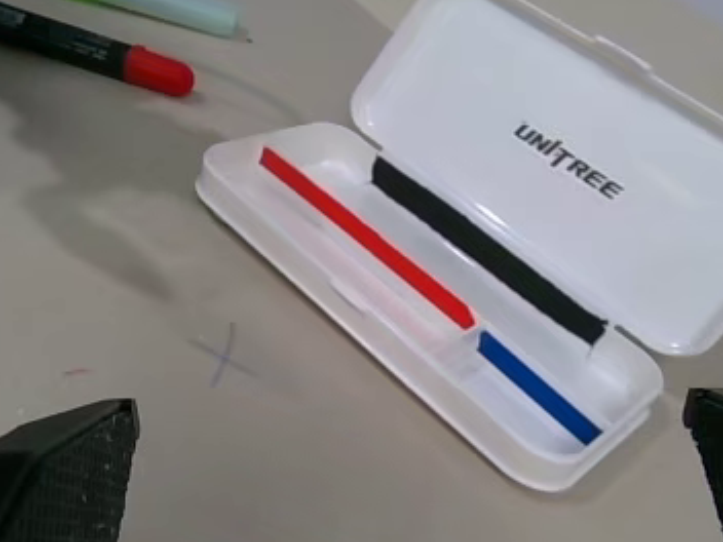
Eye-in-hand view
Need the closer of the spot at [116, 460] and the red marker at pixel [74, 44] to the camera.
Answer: Of the red marker at pixel [74, 44] and the spot at [116, 460], the one nearer the lens is the spot at [116, 460].
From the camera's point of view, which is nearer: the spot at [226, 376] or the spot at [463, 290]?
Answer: Measured from the camera, the closer of the spot at [226, 376] and the spot at [463, 290] is the spot at [226, 376].
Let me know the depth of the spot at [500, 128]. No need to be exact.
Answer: The distance between the camera and the spot at [500, 128] comes out to 0.34 meters.
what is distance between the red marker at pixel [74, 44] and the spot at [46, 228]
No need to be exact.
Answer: From the red marker at pixel [74, 44] to the spot at [46, 228] it is 0.12 meters.
